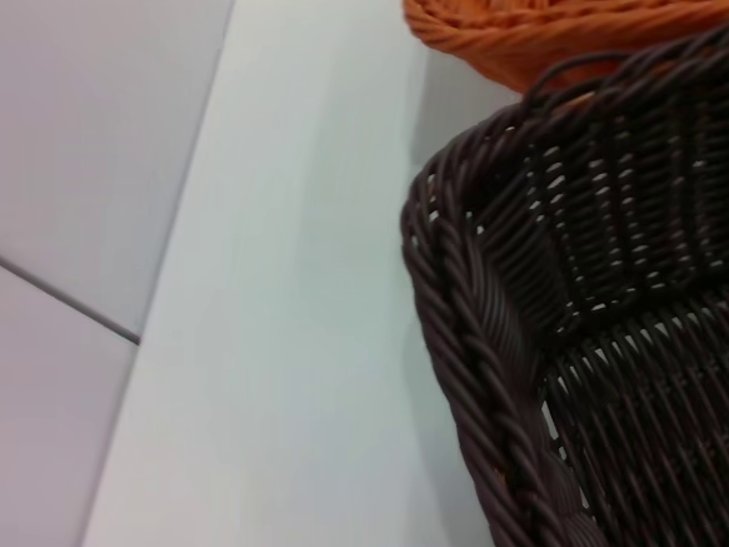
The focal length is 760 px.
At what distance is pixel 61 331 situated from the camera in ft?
1.323

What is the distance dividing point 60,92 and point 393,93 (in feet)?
0.640

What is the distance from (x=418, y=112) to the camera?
18.43 inches

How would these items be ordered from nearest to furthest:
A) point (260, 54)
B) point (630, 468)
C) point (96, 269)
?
point (630, 468), point (96, 269), point (260, 54)

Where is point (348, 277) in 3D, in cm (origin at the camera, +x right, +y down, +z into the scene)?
(-0.9, 0.2, 43.4)

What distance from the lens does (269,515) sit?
0.382 m

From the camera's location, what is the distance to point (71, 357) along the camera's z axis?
1.340 ft

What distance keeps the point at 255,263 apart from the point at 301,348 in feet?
0.213

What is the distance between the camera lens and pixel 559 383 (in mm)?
368

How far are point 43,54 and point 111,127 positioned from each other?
57 mm

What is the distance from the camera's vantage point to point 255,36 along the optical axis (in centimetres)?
56.1

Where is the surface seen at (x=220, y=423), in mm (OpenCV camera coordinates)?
(-78, 81, 413)

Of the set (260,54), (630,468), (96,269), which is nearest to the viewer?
(630,468)

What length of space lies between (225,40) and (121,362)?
26.2 cm

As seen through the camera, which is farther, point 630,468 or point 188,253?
point 188,253

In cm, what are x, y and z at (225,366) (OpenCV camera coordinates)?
(-7.8, 5.2, 42.8)

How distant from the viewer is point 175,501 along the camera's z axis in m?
0.398

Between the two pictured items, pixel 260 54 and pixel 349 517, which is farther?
pixel 260 54

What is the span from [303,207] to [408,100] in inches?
3.71

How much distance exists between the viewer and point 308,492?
1.257 feet

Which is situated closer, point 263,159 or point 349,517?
point 349,517

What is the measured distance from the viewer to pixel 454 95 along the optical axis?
1.526ft

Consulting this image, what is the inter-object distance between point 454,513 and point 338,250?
163 mm
